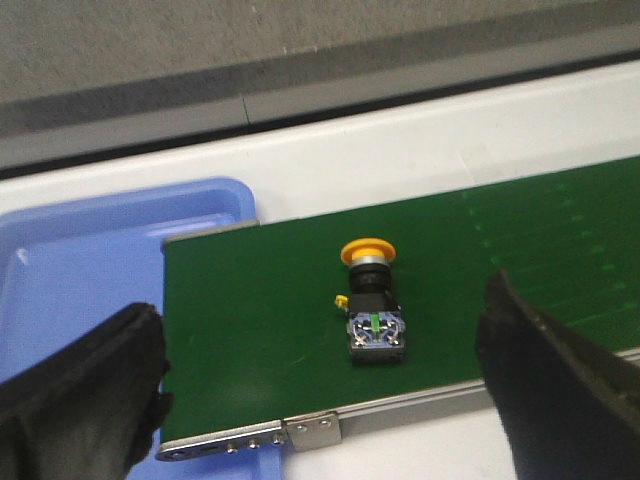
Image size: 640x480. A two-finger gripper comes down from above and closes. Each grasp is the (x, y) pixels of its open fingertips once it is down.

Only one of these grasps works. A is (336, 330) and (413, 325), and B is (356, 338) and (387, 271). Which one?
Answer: A

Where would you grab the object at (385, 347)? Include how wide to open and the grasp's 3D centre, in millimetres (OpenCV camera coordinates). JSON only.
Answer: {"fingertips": [[332, 305], [412, 301]], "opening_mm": 55, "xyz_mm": [36, 59, 339]}

